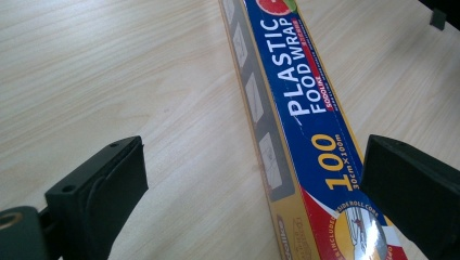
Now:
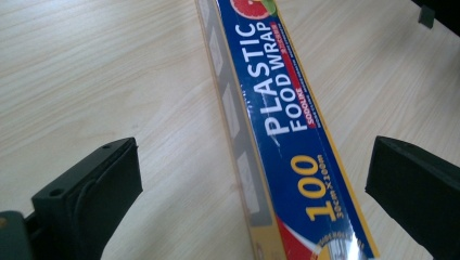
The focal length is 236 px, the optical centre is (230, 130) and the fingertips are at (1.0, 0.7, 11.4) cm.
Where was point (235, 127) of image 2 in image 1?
[259, 111]
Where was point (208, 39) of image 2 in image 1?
[232, 35]
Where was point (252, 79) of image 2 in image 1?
[276, 67]
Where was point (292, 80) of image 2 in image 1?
[312, 69]
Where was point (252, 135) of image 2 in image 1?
[276, 115]
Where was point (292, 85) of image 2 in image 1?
[312, 73]
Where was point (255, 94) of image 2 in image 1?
[279, 80]
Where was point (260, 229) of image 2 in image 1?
[282, 200]
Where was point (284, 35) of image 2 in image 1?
[304, 30]
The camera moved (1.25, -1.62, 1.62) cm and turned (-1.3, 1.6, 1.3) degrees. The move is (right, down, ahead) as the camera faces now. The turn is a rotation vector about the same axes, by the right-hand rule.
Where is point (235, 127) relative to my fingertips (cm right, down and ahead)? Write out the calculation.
Same point in image 1: (259, 111)
Lens distortion: small
With the camera's turn undone = (259, 111) rotated by (1.3, -1.6, -1.3) degrees = (252, 105)
Parallax in y = 105 - 127 = -22 px
Pixels from centre = 105 - 130 = -25 px
Depth = (focal length * move down - pixels from centre * move ahead) / parallax = (236 * (-1.62) - (-25) * 1.62) / (-22) = (-382.32 - (-40.5)) / (-22) = -341.82 / (-22) = 15.5 cm
Right of the camera = (x - centre x) * depth / focal length = (235 - 230) * 15.5 / 236 = 0.3 cm
Down from the camera = (y - centre y) * depth / focal length = (127 - 130) * 15.5 / 236 = -0.2 cm
Offset = (right, down, depth) - fingertips = (0.3, -0.2, 15.5) - (1.0, 0.7, 11.4) = (-0.7, -0.9, 4.1) cm
Is that point where the fingertips would close? no
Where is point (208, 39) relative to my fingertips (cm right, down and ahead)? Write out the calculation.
Same point in image 1: (232, 35)
Lens distortion: small
With the camera's turn undone = (232, 35) rotated by (1.3, -1.6, -1.3) degrees = (223, 29)
Parallax in x = 223 - 208 = 15 px
Pixels from centre = 223 - 230 = -7 px
Depth = (focal length * move right - pixels from centre * move ahead) / parallax = (236 * 1.25 - (-7) * 1.62) / 15 = (295 - (-11.34)) / 15 = 306.34 / 15 = 20.4 cm
Right of the camera = (x - centre x) * depth / focal length = (208 - 230) * 20.4 / 236 = -1.9 cm
Down from the camera = (y - centre y) * depth / focal length = (39 - 130) * 20.4 / 236 = -7.9 cm
Offset = (right, down, depth) - fingertips = (-1.9, -7.9, 20.4) - (1.0, 0.7, 11.4) = (-2.9, -8.6, 9.0) cm
Is that point where the fingertips would close? no
